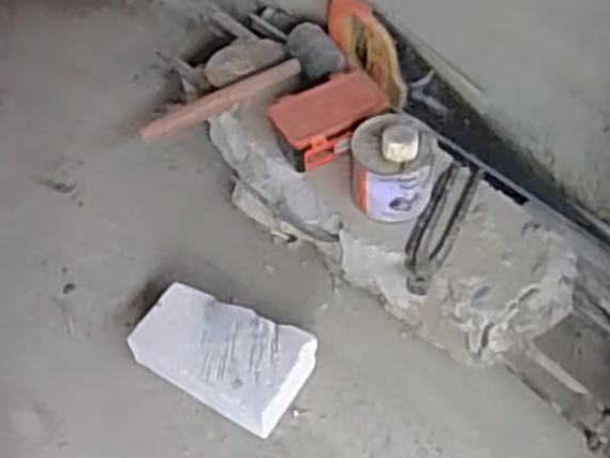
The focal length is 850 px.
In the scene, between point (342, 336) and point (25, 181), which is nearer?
point (342, 336)

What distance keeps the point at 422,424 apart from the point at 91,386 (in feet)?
1.360

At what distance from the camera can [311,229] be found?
1.091 meters

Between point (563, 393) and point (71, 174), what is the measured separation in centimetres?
75.3

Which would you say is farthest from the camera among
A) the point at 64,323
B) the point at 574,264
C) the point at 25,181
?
the point at 25,181

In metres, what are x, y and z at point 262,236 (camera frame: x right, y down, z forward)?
(-0.060, 0.011, 1.174)

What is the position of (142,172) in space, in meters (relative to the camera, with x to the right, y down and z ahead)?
(-0.243, -0.084, 1.254)

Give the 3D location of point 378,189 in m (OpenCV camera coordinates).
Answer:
(0.086, -0.046, 0.997)

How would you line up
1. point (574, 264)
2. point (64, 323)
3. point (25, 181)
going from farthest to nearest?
point (25, 181) → point (64, 323) → point (574, 264)

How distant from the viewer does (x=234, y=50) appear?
1.235 m

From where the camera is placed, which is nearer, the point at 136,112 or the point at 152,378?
the point at 152,378

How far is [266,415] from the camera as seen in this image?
0.986 meters

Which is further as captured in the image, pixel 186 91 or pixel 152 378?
pixel 186 91

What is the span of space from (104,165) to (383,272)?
47.6 centimetres

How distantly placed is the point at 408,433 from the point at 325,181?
32.7 centimetres

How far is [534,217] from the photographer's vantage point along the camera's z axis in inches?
40.85

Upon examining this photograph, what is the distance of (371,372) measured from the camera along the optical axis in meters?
1.059

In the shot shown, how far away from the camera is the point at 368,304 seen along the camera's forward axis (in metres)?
1.114

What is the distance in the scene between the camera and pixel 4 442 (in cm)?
100.7

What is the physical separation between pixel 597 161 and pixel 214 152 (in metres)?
0.529

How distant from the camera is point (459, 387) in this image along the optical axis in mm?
1039

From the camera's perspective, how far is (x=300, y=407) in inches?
40.61

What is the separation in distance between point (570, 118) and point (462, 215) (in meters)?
0.178
